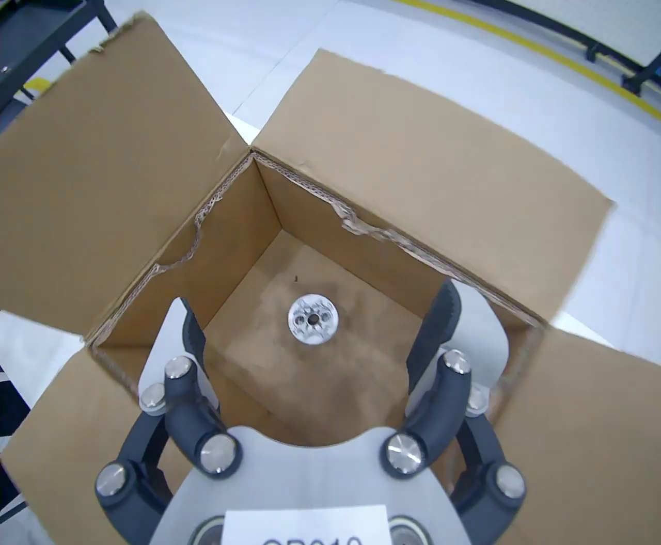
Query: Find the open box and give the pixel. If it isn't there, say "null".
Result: column 232, row 233
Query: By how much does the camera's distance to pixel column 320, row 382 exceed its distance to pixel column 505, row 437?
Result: 155 millimetres
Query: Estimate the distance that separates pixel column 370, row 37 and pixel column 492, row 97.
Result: 792 millimetres
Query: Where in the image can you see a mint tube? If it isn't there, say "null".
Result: null
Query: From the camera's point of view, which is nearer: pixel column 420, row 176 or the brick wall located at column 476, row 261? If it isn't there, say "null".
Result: null
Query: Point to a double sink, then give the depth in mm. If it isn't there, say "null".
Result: null
